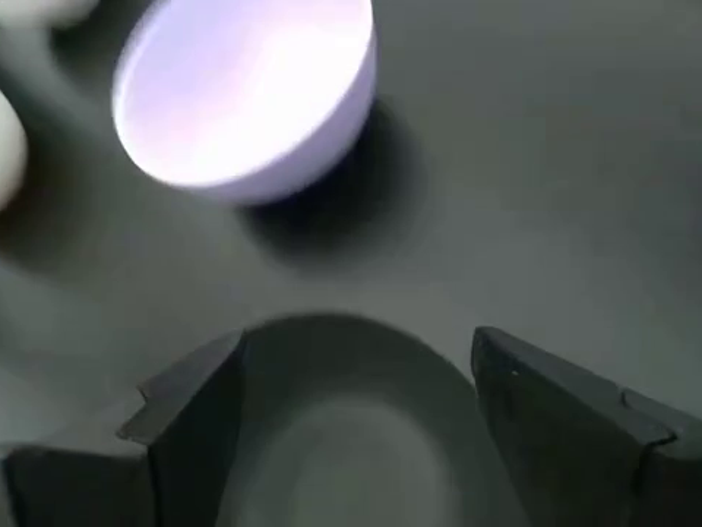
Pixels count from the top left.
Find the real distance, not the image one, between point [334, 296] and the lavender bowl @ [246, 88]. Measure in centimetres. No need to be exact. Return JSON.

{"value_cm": 15}

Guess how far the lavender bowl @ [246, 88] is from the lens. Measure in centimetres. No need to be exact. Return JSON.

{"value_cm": 30}

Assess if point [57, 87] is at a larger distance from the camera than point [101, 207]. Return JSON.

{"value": true}

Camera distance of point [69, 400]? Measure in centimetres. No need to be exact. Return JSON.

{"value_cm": 28}

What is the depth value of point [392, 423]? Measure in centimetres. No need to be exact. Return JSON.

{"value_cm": 22}

